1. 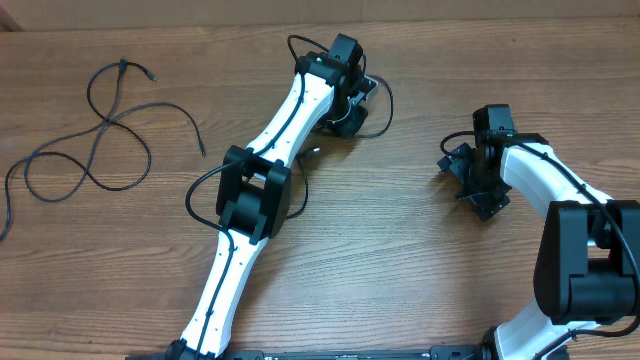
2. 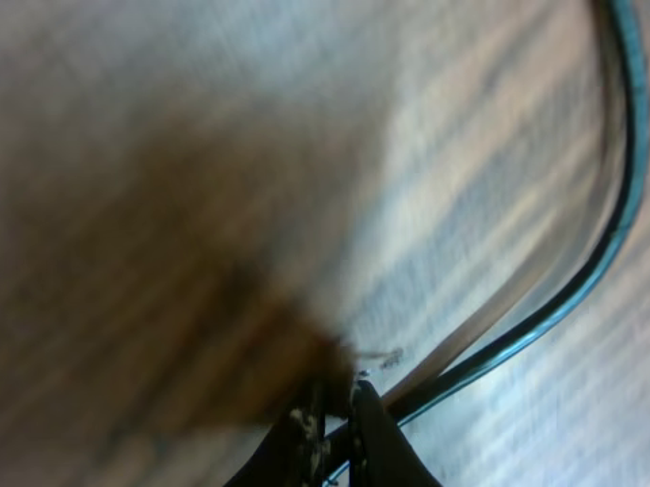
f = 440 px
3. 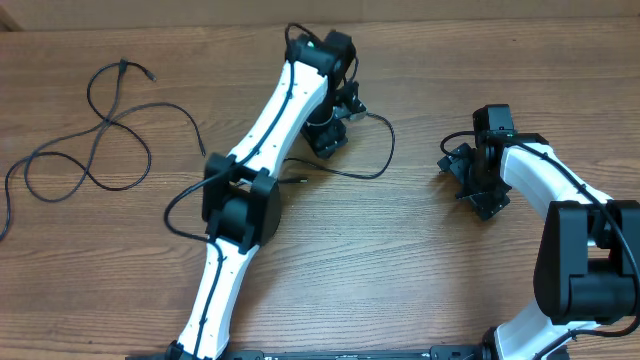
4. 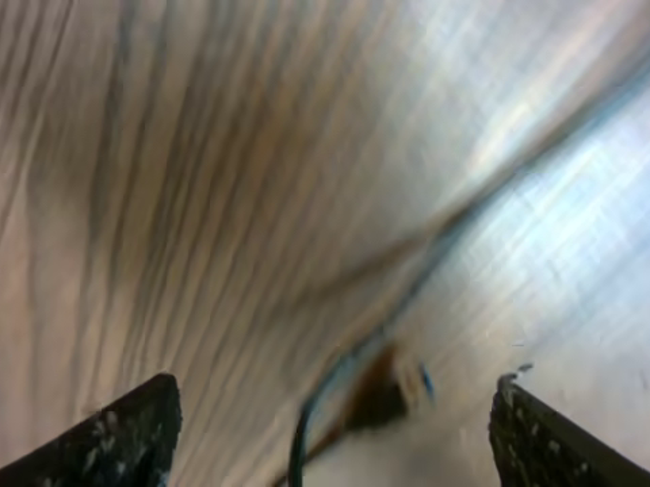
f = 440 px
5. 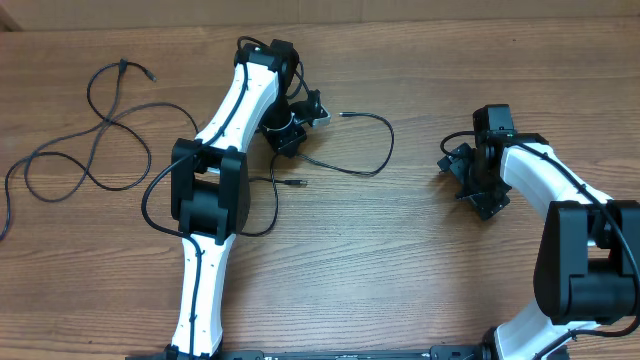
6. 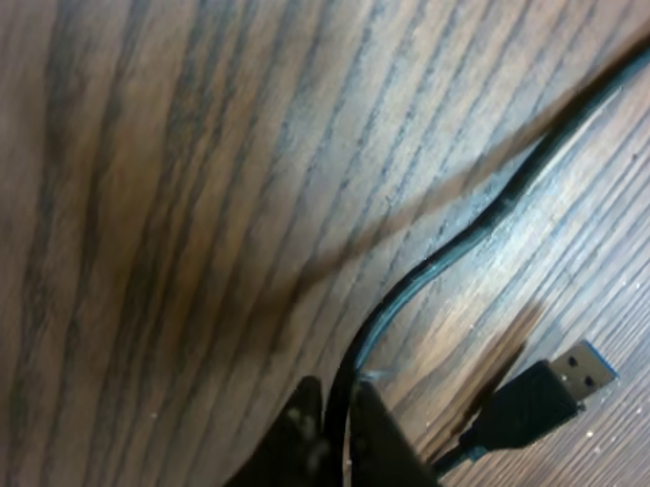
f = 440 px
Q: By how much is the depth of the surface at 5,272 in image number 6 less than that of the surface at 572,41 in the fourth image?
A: 1.4 inches
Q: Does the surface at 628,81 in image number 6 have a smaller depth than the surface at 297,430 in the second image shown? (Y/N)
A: N
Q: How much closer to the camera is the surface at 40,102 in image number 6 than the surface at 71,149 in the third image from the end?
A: 2.3 inches
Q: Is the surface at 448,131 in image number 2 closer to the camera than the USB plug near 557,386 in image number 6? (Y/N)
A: Y
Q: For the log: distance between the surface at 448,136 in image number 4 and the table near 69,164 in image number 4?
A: about 4.7 inches
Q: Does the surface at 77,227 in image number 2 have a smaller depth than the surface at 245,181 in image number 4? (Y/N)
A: Y
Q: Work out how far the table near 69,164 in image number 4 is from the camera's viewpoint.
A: about 5.6 inches
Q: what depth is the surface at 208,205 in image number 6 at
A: about 3.7 inches
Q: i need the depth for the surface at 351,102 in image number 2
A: about 3.2 inches
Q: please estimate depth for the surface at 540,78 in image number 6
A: about 3.8 inches
